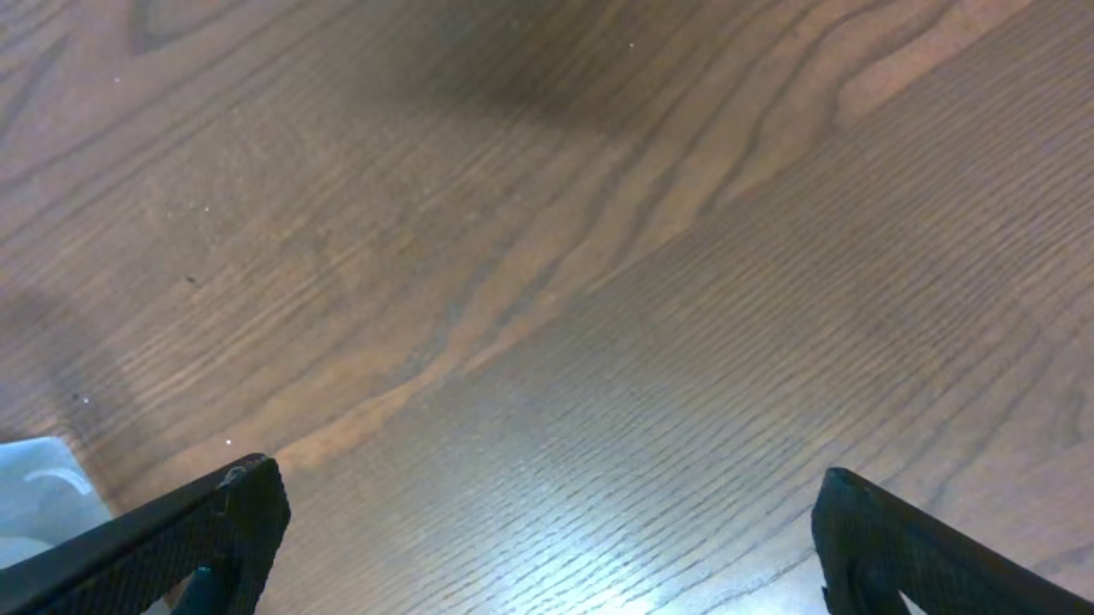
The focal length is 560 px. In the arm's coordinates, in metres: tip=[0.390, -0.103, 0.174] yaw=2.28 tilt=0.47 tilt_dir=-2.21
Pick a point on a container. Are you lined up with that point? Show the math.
Container: pixel (35, 479)
Where the gripper would land: (586, 386)
Gap right in the picture ≈ -0.309 m
Gap up in the picture ≈ -0.056 m
Picture right, in the arm's axes = (cos(yaw), sin(yaw)) = (cos(2.28), sin(2.28)) = (-0.651, 0.759)
Picture up, in the arm's axes = (-sin(yaw), cos(yaw)) = (-0.759, -0.651)
Move = gap right × picture right + gap up × picture up = -0.309 × (-0.651, 0.759) + (-0.056) × (-0.759, -0.651) = (0.244, -0.198) m
Target = tip + move = (0.390, -0.103) + (0.244, -0.198) = (0.634, -0.301) m
Length of the move = √(0.244² + (-0.198)²) = 0.314 m
Lined up (within 0.02 m)? 0.314 ≥ 0.02, so no
